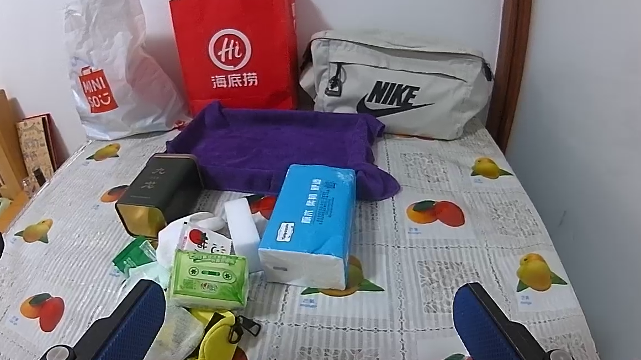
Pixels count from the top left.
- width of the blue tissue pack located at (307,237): 8.8 cm
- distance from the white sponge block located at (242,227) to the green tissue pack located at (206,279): 8.8 cm
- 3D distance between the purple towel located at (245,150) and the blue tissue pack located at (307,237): 29.4 cm
